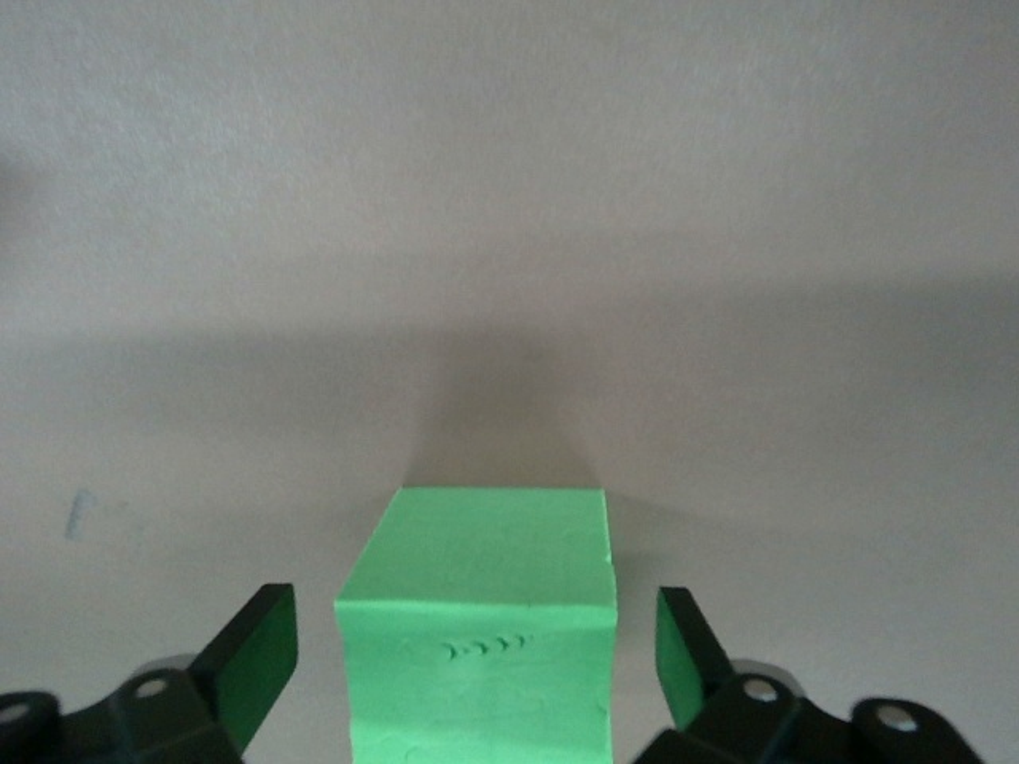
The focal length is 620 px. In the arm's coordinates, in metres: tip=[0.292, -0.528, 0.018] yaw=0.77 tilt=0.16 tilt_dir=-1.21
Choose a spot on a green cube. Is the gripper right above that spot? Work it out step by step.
Green cube: at (481, 639)
Where the gripper would land: (475, 622)
Error right in the picture ≈ 0.007 m
Error up in the picture ≈ 0.018 m, ignoring height (the point only appears below the landing spot because of the viewpoint)
Picture right, in the arm's axes = (cos(yaw), sin(yaw)) = (cos(0.77), sin(0.77)) = (0.718, 0.696)
Picture up, in the arm's axes = (-sin(yaw), cos(yaw)) = (-0.696, 0.718)
Move = error right * picture right + error up * picture up = 0.007 * (0.718, 0.696) + 0.018 * (-0.696, 0.718) = (-0.008, 0.018) m
Target = tip + move = (0.292, -0.528) + (-0.008, 0.018) = (0.284, -0.510) m
Distance to move = sqrt((-0.008)^2 + 0.018^2) = 0.01970 m
Lined up (within 0.02 m)? 0.01970 < 0.02, so yes
